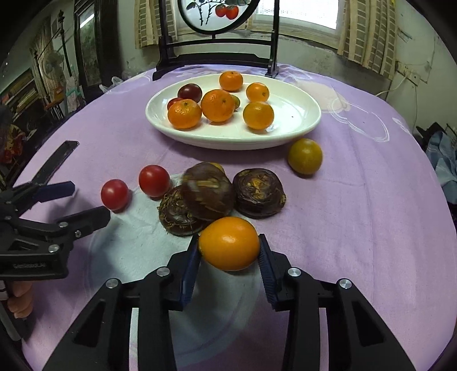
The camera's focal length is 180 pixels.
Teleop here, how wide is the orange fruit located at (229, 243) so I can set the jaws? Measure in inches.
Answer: 1.5 inches
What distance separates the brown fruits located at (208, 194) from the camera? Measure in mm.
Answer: 115 millimeters
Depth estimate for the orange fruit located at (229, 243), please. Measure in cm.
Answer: 10.1 centimeters
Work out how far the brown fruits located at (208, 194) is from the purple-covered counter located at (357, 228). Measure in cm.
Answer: 14.1 centimeters
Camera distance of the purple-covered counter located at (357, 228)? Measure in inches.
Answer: 5.3 inches
